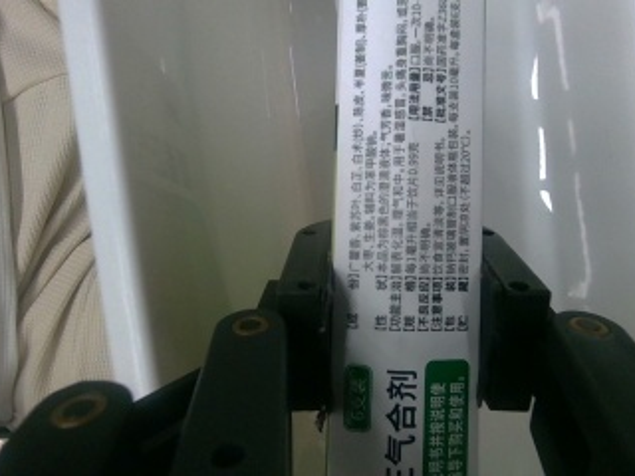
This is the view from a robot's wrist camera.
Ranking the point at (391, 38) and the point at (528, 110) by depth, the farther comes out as the point at (528, 110).
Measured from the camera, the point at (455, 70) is 8 cm away.
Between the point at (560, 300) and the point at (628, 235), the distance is 4 cm.
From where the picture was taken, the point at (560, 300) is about 18 cm away.
